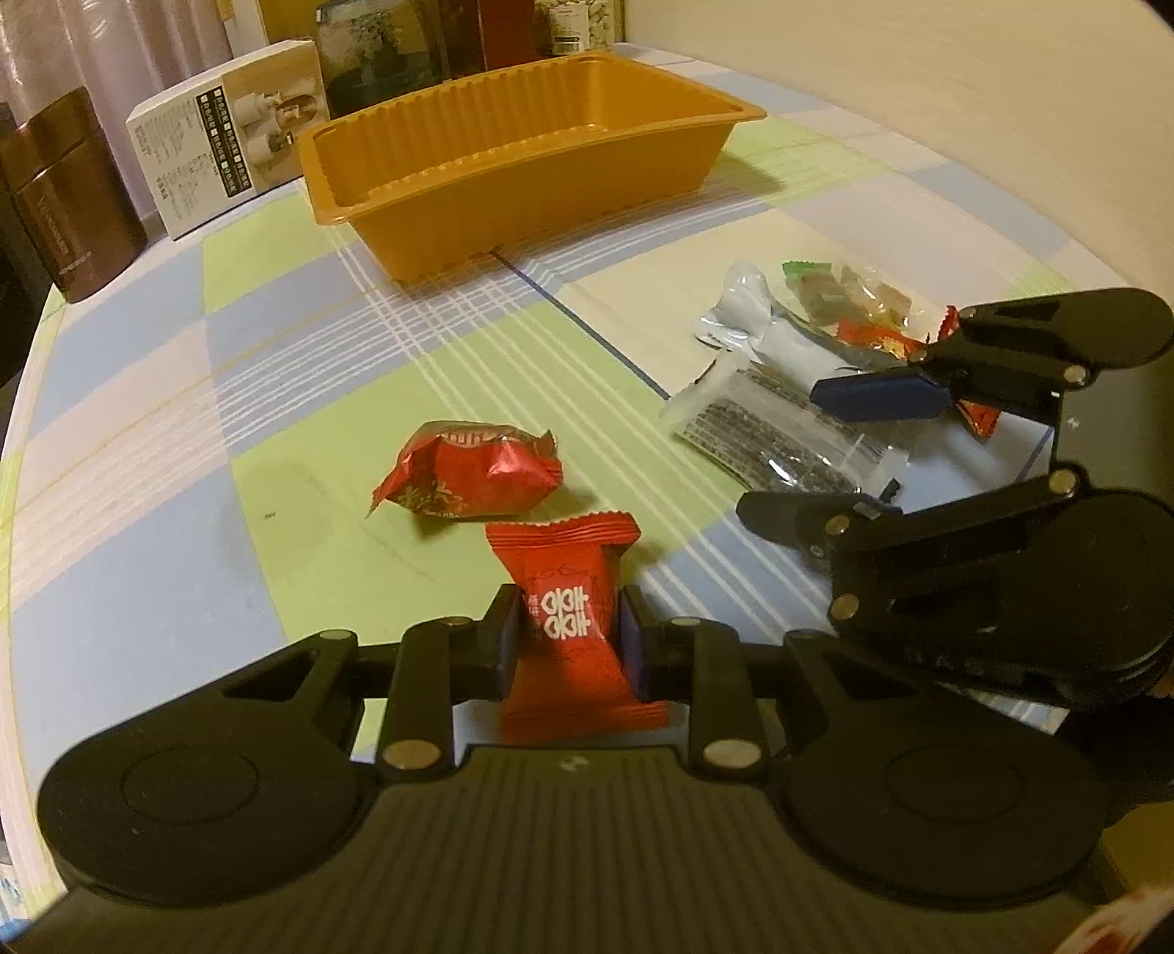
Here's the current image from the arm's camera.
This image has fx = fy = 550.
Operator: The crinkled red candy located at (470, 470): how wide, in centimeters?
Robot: Around 3.5 centimeters
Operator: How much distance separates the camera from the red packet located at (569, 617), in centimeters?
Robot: Around 13.7 centimeters
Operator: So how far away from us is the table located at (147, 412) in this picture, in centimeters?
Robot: Around 24.6 centimeters
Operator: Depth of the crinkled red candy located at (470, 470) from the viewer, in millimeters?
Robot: Around 178 millimeters
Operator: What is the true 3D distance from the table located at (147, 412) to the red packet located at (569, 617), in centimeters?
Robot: Around 27.5 centimeters
